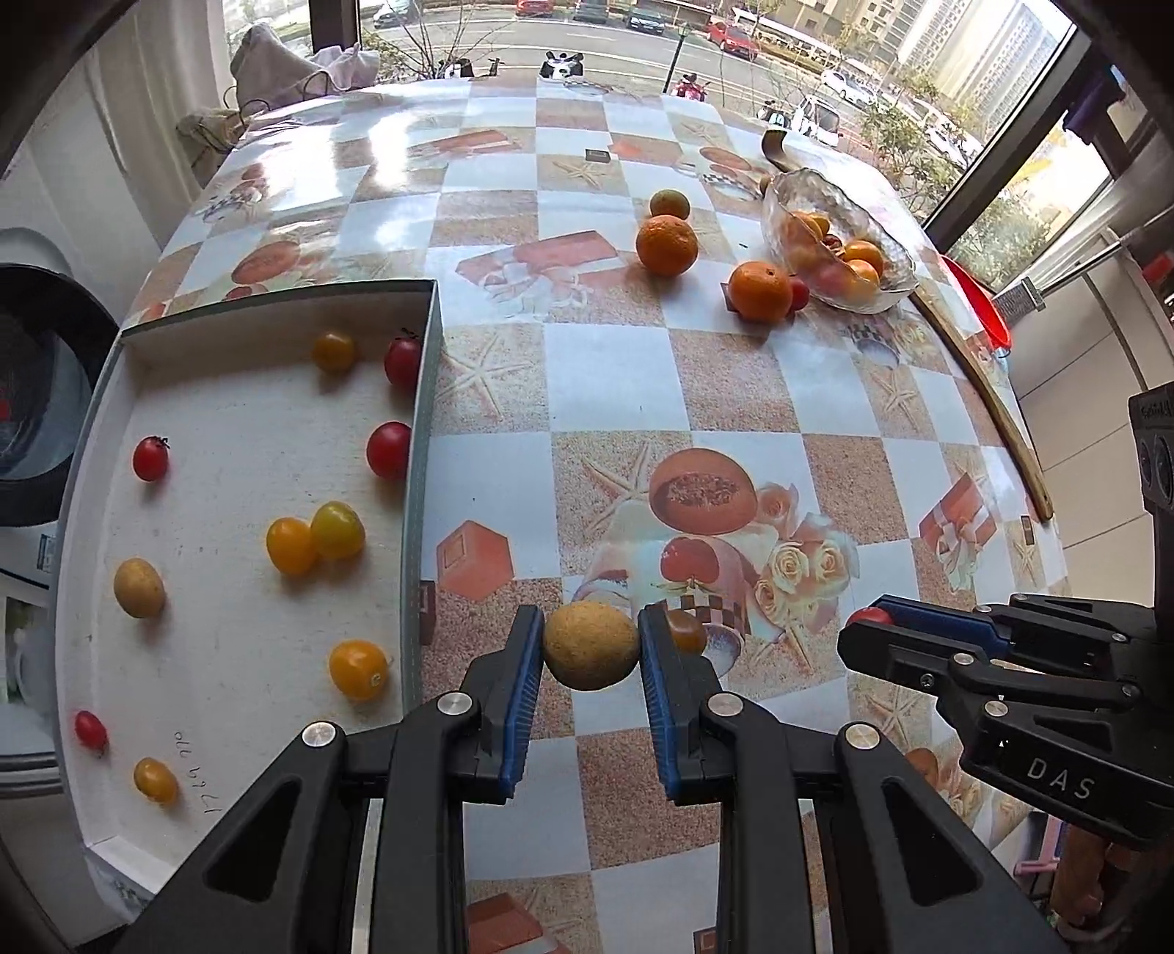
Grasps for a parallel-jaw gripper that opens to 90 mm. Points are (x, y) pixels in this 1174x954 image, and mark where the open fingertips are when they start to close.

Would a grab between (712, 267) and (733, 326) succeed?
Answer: No

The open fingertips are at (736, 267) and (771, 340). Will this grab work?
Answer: Yes

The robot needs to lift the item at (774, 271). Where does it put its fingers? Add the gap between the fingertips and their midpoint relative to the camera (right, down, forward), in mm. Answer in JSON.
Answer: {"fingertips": [[712, 274], [795, 331]], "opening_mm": 61, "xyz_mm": [97, -119, 239]}

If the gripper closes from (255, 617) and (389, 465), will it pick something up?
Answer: No

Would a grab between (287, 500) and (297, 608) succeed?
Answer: Yes

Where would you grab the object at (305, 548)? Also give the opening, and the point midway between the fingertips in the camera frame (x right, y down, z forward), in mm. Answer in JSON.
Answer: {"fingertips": [[312, 495], [332, 593]], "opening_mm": 42, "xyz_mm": [-107, 16, 156]}

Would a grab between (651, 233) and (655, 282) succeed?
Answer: Yes

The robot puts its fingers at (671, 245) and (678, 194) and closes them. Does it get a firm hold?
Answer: No

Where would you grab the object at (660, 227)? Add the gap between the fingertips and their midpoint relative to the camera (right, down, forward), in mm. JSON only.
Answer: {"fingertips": [[624, 273], [701, 250]], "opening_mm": 63, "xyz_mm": [44, -142, 238]}

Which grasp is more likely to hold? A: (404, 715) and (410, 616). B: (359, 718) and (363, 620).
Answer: B

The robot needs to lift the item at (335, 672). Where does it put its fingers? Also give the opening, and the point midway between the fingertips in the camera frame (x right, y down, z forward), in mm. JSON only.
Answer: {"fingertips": [[357, 613], [374, 727]], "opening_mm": 44, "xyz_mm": [-84, 62, 144]}

